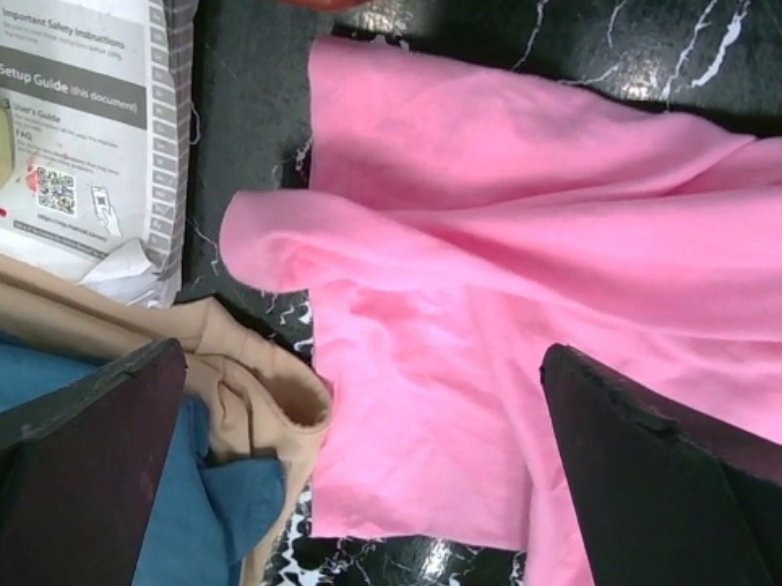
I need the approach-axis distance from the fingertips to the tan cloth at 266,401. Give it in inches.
2.9

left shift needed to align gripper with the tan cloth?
Yes

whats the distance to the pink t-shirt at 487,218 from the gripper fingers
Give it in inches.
4.6

